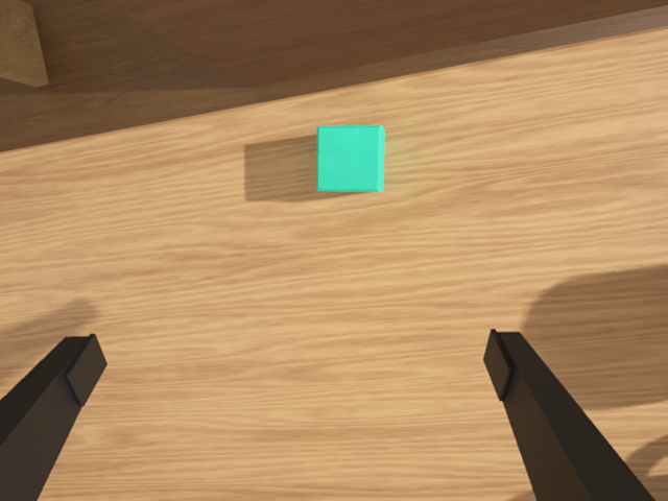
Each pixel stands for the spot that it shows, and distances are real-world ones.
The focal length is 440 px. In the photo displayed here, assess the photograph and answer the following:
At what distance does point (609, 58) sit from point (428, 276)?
14.6 cm

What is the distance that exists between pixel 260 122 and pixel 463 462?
0.795 feet

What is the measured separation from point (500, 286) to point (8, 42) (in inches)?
54.90

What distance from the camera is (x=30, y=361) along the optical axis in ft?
1.033

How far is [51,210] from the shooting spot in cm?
29.3

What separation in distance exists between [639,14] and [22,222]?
1233 mm

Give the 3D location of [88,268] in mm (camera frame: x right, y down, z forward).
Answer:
(-166, 12, 295)

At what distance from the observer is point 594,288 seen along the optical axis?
24.3 cm

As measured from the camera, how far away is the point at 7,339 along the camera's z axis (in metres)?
0.315

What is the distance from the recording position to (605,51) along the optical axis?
0.225 meters

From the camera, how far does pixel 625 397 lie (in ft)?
0.818

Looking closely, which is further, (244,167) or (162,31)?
(162,31)

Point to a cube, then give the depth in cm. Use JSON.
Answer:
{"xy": [350, 158], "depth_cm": 22.2}

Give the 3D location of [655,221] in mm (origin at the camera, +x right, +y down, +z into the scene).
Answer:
(171, -15, 233)

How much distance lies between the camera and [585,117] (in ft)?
0.758

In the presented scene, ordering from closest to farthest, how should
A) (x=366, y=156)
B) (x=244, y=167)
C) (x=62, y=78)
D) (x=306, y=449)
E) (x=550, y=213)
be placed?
(x=366, y=156) < (x=550, y=213) < (x=244, y=167) < (x=306, y=449) < (x=62, y=78)

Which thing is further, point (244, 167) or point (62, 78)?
point (62, 78)

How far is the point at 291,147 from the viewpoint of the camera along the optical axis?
10.22 inches
